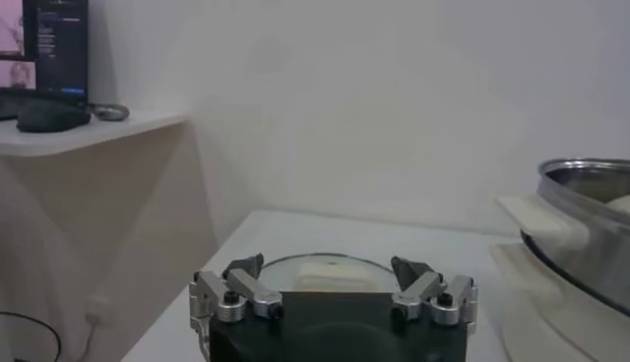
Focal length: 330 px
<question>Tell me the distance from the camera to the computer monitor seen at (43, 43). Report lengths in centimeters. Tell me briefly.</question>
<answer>I'd estimate 68.4 centimetres.</answer>
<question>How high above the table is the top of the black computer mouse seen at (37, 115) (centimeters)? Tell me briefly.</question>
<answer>It reaches 24.0 centimetres.</answer>
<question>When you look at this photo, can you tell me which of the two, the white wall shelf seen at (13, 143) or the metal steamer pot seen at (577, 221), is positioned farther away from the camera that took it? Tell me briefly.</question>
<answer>The white wall shelf, it's more distant.</answer>
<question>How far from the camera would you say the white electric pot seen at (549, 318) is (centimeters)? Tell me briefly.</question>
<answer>It's about 30.2 centimetres away.</answer>
